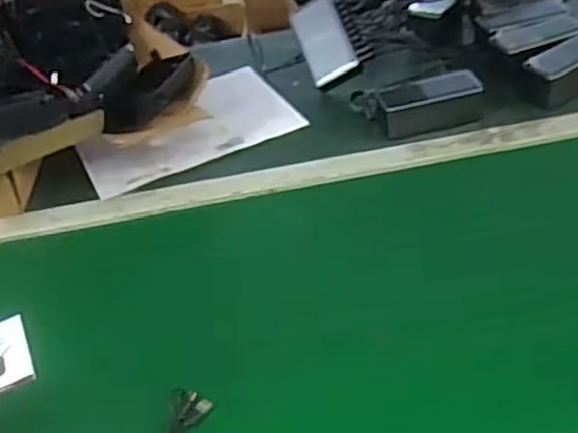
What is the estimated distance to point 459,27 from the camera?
3.785 feet

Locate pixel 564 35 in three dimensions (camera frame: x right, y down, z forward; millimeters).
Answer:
(376, -247, 942)

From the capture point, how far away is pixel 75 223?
83.1cm

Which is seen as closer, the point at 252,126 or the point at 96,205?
the point at 96,205

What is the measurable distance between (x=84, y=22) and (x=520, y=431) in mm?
800

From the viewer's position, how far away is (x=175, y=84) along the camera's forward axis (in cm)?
85.3

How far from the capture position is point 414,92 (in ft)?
2.899

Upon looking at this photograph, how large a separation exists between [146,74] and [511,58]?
19.38 inches

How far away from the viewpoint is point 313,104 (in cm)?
98.2

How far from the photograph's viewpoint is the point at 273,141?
925 mm

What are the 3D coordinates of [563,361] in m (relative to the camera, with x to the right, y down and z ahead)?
(0.352, 0.185, 0.889)

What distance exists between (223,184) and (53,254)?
21.8 cm

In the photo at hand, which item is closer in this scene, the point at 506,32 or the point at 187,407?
the point at 187,407

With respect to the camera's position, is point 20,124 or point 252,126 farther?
point 252,126

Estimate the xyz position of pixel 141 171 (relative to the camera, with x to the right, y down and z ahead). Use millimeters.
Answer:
(-194, -59, 913)

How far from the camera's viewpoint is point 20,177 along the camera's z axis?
82.9cm

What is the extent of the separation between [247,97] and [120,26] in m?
0.203

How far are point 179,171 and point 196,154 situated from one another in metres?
0.039

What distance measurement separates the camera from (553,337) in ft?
2.920

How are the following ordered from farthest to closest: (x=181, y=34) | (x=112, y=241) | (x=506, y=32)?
(x=181, y=34)
(x=506, y=32)
(x=112, y=241)

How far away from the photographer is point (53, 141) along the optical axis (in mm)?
810

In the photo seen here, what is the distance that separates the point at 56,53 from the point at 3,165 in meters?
0.175

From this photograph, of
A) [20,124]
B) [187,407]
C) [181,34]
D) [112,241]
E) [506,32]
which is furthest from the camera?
[181,34]
